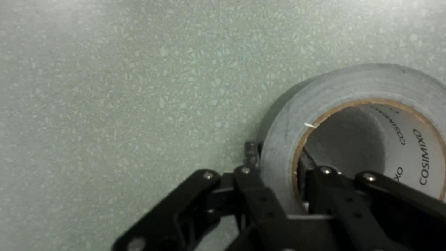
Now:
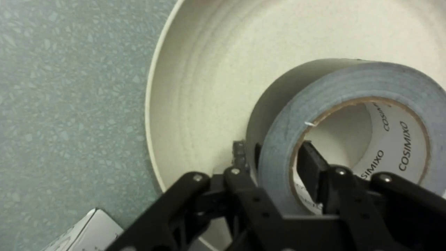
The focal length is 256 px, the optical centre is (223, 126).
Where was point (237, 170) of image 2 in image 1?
on the gripper
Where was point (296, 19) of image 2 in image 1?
out of view
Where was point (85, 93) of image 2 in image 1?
out of view
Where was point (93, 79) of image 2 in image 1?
out of view
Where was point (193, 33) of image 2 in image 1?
out of view
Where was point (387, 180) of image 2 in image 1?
on the gripper
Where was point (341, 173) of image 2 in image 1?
on the gripper
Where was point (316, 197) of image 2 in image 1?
on the gripper
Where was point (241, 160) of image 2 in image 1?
on the gripper
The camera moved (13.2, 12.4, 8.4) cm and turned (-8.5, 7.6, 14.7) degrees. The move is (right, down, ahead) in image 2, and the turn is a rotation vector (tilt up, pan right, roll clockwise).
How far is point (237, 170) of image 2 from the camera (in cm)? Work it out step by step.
Match in image 1: it moves with the camera, so can't triangulate
Estimated depth ≈ 12.6 cm
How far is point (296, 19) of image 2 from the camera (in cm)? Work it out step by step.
Match in image 1: out of view, so can't triangulate
Estimated depth ≈ 17.2 cm
